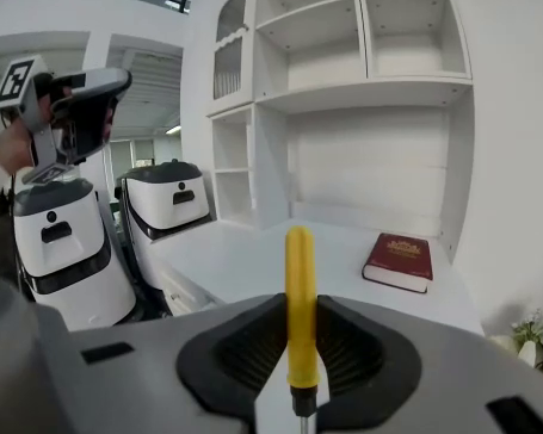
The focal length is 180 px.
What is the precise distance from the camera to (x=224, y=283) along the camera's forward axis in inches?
17.21

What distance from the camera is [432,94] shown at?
340 mm

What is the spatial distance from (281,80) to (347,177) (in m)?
0.544

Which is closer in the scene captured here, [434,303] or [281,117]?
[434,303]

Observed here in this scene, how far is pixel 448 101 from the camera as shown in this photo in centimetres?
35.0

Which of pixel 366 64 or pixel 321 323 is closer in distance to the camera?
pixel 321 323

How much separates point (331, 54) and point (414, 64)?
0.356 m

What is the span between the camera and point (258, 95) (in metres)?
0.616

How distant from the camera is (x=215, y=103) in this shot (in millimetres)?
714

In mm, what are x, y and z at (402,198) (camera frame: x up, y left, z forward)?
(75, -538, 615)

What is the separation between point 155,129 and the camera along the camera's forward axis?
5.259m

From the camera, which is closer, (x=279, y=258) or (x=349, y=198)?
(x=279, y=258)

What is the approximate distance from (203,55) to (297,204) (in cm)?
154.2

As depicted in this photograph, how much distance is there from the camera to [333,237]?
652 millimetres

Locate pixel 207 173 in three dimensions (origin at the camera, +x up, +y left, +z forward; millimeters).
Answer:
(364, 554, 1504)

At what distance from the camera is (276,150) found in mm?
755

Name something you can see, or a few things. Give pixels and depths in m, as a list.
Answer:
- screwdriver [300, 299]: 0.105 m

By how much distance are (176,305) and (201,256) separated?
0.279 meters
